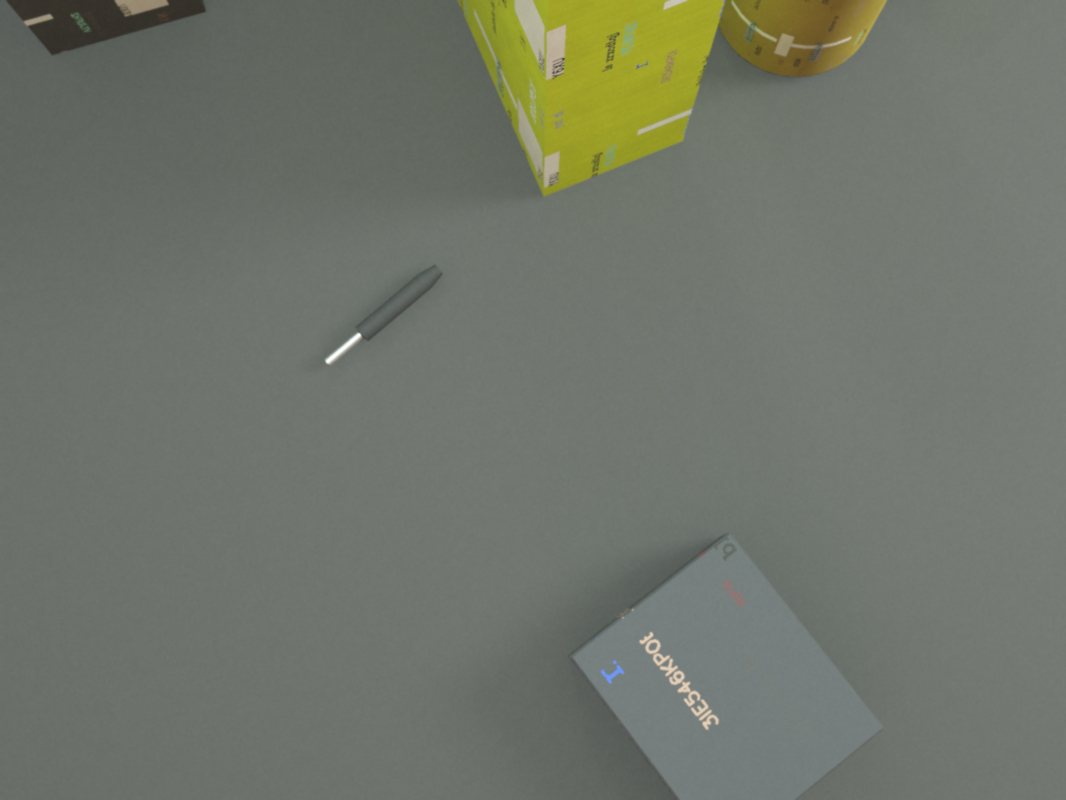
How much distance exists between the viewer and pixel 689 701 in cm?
45.5

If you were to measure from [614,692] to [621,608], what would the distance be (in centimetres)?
4.2

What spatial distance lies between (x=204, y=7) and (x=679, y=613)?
0.312m

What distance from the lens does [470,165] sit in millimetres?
520

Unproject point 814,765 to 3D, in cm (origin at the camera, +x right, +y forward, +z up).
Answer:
(9.9, 45.1, -12.9)

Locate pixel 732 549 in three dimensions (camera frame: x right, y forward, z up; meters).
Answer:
(0.072, 0.464, -0.054)

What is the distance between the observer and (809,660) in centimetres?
45.7

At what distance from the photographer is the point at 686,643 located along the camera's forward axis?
45.8cm

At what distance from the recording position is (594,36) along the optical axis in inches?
15.38

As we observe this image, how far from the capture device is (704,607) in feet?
1.511

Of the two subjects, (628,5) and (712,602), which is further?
(712,602)

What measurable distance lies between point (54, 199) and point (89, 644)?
0.585ft

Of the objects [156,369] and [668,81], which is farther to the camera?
[156,369]

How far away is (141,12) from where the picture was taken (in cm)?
51.7

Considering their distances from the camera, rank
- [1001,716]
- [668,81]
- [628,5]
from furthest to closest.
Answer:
[1001,716] > [668,81] > [628,5]

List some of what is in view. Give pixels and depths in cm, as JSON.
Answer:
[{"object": "plug", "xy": [388, 311], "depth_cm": 50.2}]

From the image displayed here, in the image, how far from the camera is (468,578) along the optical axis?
19.33 inches

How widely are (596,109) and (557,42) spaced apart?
2.65 inches
